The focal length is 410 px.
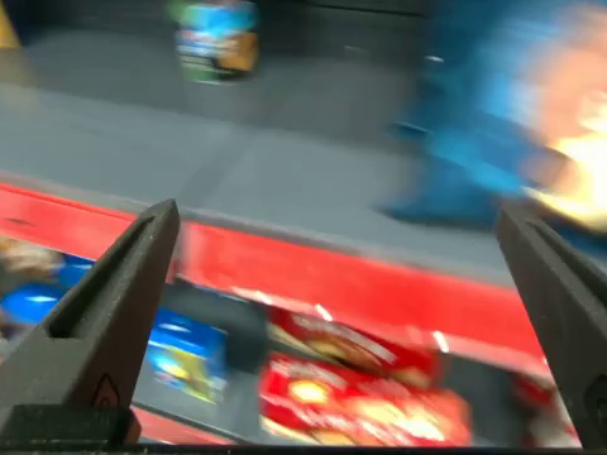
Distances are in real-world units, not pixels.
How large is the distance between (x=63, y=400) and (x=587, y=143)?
242 mm

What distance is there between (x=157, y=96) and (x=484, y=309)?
34.8 cm

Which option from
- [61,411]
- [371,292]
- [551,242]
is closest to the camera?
[61,411]

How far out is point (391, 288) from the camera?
10.32 inches

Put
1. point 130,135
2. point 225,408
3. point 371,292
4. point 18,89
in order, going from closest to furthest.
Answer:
point 371,292 < point 130,135 < point 18,89 < point 225,408

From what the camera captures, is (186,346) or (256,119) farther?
(186,346)

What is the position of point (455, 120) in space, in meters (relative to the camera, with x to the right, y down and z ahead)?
(0.086, -0.060, 0.230)

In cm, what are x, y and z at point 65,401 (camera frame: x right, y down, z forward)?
(-3.7, 2.7, 6.4)

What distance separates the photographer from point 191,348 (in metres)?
0.524

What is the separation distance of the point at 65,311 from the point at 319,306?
0.704 feet

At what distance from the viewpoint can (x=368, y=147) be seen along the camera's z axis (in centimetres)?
32.3

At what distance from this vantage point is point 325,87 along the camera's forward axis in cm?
39.7

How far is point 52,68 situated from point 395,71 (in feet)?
1.255

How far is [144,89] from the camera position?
420 mm

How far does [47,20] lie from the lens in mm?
550

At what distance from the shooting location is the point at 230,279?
0.296 meters

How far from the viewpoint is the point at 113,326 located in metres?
0.080

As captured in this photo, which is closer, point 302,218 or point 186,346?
point 302,218

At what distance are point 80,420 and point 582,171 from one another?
0.787ft

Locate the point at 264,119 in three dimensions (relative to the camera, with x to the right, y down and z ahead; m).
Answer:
(-0.033, -0.094, 0.360)

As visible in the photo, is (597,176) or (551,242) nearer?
(551,242)

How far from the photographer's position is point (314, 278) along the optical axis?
276 millimetres

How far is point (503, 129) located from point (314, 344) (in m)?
0.397
